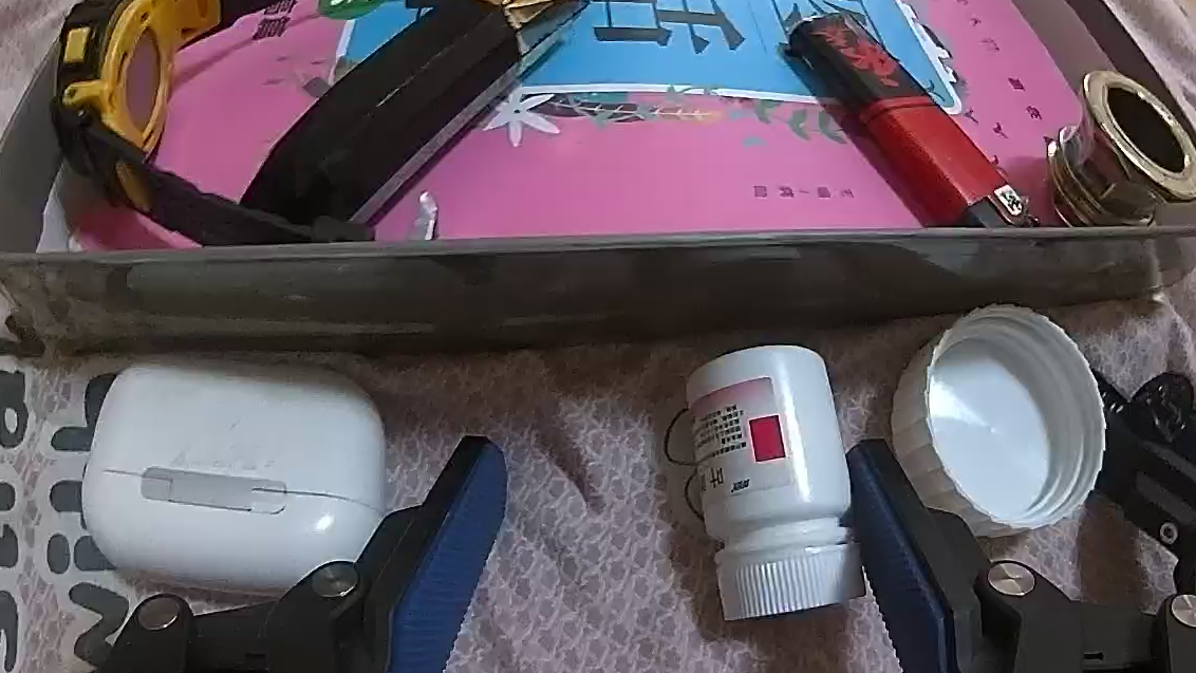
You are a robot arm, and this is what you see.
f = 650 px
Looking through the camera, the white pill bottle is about 107 millimetres away.
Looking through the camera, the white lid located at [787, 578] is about 97 millimetres away.
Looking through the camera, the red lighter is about 140 millimetres away.
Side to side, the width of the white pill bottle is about 25 millimetres.
